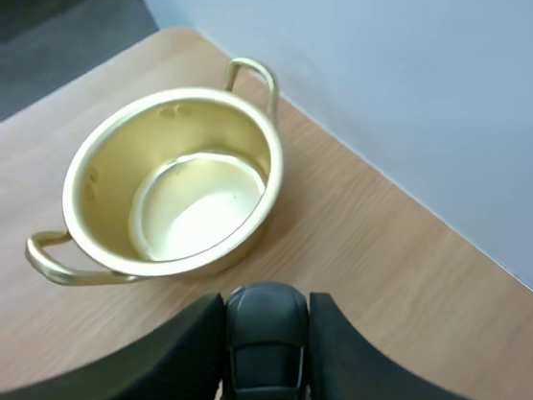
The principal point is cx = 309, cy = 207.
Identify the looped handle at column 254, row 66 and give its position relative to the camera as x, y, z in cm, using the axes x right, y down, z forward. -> (-4.5, -11.6, 30.5)
